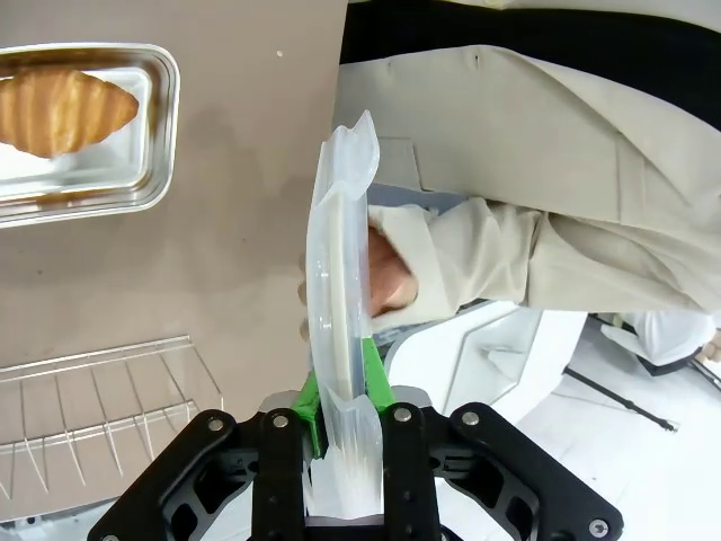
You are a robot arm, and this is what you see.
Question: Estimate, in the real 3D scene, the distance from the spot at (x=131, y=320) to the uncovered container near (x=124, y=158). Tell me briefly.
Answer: Close to 16 cm.

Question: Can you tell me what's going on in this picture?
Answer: A black gripper with green fingertips holds a translucent plastic package above a brownish table with a croissant in a metal tray and a wire rack, while a person in beige clothes stands beside it.

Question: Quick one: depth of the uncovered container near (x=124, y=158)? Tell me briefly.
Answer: Around 30 cm.

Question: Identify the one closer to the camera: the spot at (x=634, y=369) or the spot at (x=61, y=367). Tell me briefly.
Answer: The spot at (x=61, y=367) sits closer.

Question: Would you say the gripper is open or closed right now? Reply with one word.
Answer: Closed

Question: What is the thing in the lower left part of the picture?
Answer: It is a metal wire rack.

